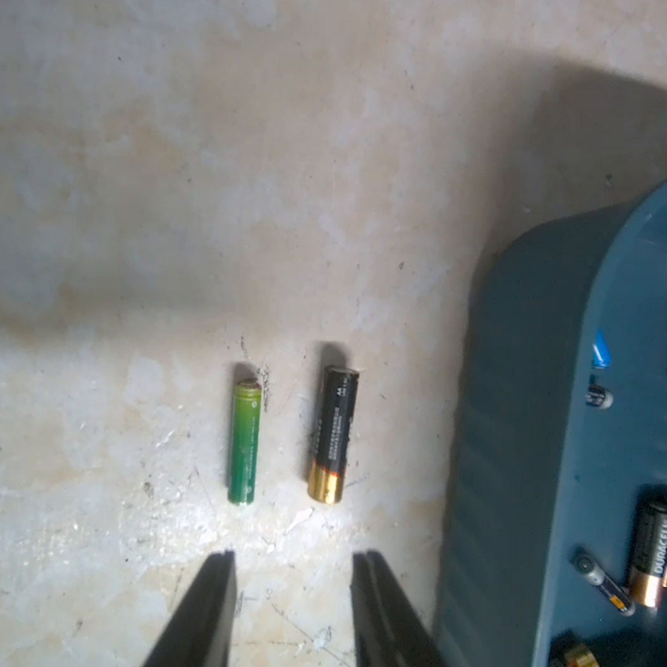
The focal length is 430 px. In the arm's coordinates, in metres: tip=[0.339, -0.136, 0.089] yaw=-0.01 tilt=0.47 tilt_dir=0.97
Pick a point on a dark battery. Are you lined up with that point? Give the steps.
Dark battery: pixel (339, 392)
Where the gripper would land: (256, 461)
Gap right in the image ≈ 0.031 m
Gap up in the image ≈ 0.023 m
Image right, in the arm's axes = (cos(yaw), sin(yaw)) = (cos(-0.01), sin(-0.01)) = (1.000, -0.010)
Image up, in the arm's axes = (-sin(yaw), cos(yaw)) = (0.010, 1.000)
Move = gap right × image right + gap up × image up = 0.031 × (1.000, -0.010) + 0.023 × (0.010, 1.000) = (0.031, 0.023) m
New position = tip + move = (0.339, -0.136) + (0.031, 0.023) = (0.370, -0.113) m
Length of the move = √(0.031² + 0.023²) = 0.039 m
Lined up (within 0.02 m)? 0.039 ≥ 0.02, so no
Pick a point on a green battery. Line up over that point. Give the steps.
Green battery: pixel (246, 403)
Where the gripper would land: (256, 461)
Gap right in the image ≈ -0.004 m
Gap up in the image ≈ 0.021 m
Image right, in the arm's axes = (cos(yaw), sin(yaw)) = (cos(-0.01), sin(-0.01)) = (1.000, -0.010)
Image up, in the arm's axes = (-sin(yaw), cos(yaw)) = (0.010, 1.000)
Move = gap right × image right + gap up × image up = -0.004 × (1.000, -0.010) + 0.021 × (0.010, 1.000) = (-0.004, 0.021) m
New position = tip + move = (0.339, -0.136) + (-0.004, 0.021) = (0.335, -0.115) m
Length of the move = √((-0.004)² + 0.021²) = 0.021 m
Lined up before moving (within 0.02 m)? 0.021 ≥ 0.02, so no
